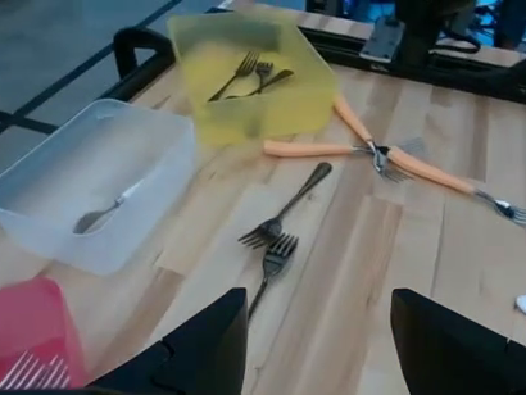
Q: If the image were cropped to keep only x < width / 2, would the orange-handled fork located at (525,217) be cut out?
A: Yes.
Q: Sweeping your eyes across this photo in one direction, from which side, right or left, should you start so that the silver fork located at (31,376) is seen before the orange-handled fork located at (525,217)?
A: Left.
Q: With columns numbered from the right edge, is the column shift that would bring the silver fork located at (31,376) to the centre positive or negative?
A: Negative.
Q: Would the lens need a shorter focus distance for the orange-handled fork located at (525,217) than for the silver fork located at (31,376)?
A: No.
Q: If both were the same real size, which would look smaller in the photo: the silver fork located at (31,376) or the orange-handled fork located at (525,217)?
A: The orange-handled fork.
